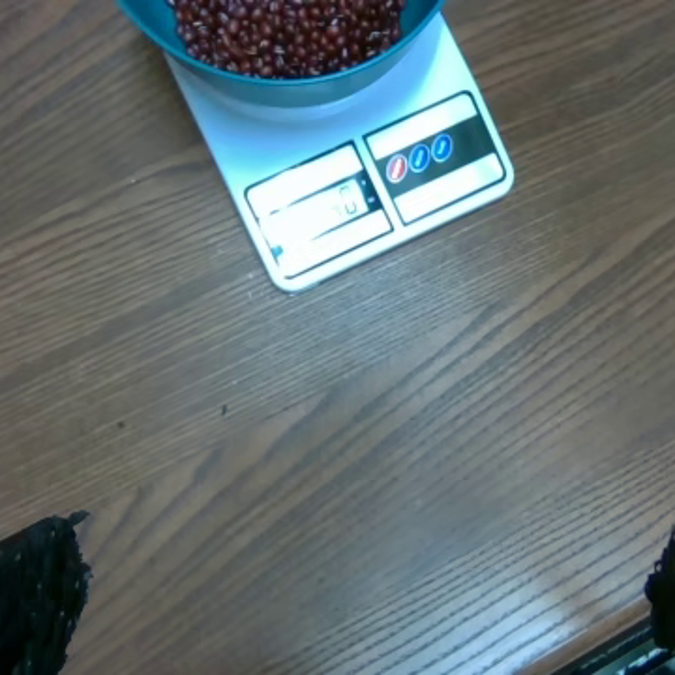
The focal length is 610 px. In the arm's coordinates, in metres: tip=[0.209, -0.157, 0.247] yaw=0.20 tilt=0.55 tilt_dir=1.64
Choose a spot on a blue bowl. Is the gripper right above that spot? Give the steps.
Blue bowl: at (315, 85)
Going straight down, the gripper lands at: (345, 438)
Error right in the image ≈ -0.017 m
Error up in the image ≈ 0.159 m
Image right, in the arm's axes = (cos(yaw), sin(yaw)) = (cos(0.20), sin(0.20)) = (0.980, 0.199)
Image up, in the arm's axes = (-sin(yaw), cos(yaw)) = (-0.199, 0.980)
Move = error right × image right + error up × image up = -0.017 × (0.980, 0.199) + 0.159 × (-0.199, 0.980) = (-0.048, 0.152) m
New position = tip + move = (0.209, -0.157) + (-0.048, 0.152) = (0.161, -0.005) m
Length of the move = √((-0.048)² + 0.152²) = 0.159 m
Lined up (within 0.02 m)? 0.159 ≥ 0.02, so no
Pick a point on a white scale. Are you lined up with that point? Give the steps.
White scale: at (353, 171)
Going straight down, the gripper lands at: (345, 438)
Error right in the image ≈ 0.003 m
Error up in the image ≈ 0.149 m
Image right, in the arm's axes = (cos(yaw), sin(yaw)) = (cos(0.20), sin(0.20)) = (0.980, 0.199)
Image up, in the arm's axes = (-sin(yaw), cos(yaw)) = (-0.199, 0.980)
Move = error right × image right + error up × image up = 0.003 × (0.980, 0.199) + 0.149 × (-0.199, 0.980) = (-0.027, 0.147) m
New position = tip + move = (0.209, -0.157) + (-0.027, 0.147) = (0.182, -0.010) m
Length of the move = √((-0.027)² + 0.147²) = 0.149 m
Lined up (within 0.02 m)? 0.149 ≥ 0.02, so no
